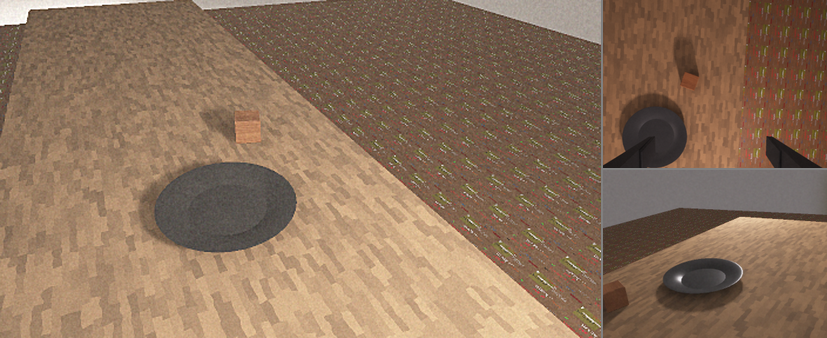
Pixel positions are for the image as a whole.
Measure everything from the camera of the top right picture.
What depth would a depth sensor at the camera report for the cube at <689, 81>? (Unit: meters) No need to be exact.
Roughly 0.41 m.
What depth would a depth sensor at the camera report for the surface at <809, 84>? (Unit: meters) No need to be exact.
Roughly 1.38 m.
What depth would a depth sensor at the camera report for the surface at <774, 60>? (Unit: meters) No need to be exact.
Roughly 1.33 m.
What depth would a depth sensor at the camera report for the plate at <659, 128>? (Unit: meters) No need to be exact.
Roughly 0.44 m.
